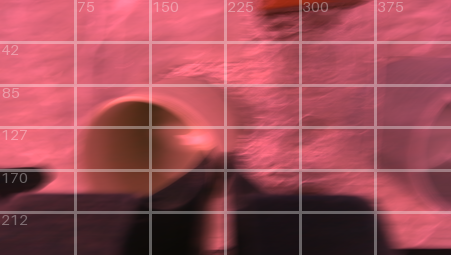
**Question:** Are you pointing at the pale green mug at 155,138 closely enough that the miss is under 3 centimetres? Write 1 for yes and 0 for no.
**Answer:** 0

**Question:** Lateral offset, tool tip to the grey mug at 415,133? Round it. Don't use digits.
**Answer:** Right by ten centimetres

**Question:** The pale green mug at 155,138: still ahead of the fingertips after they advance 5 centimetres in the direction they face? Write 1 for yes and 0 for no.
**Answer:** 0

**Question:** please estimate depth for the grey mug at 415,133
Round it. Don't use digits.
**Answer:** Twelve centimetres

